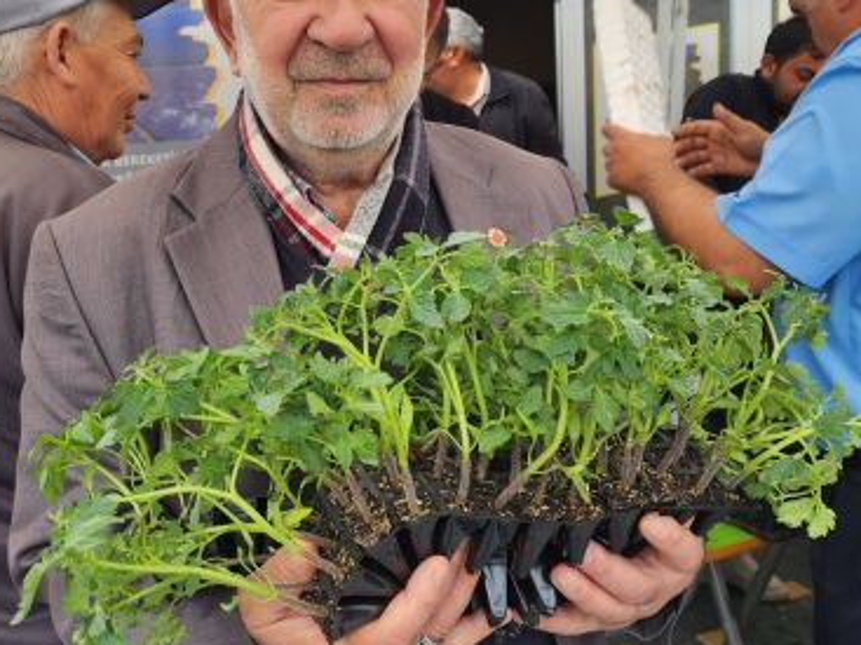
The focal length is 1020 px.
Query: Estimate, in the real 3D scene, the distance from the plaid scarf at (313, 221) to the poster on wall at (163, 52).
Result: About 57.2 inches.
Query: Estimate, in the real 3D scene, the distance from the spot at (442, 503) to the black plastic seedling tray at (496, 559).
Result: About 2.8 inches.
Query: Estimate, in the real 3D scene, the distance from the spot at (170, 85) to the spot at (95, 83).
Result: About 42.2 inches.
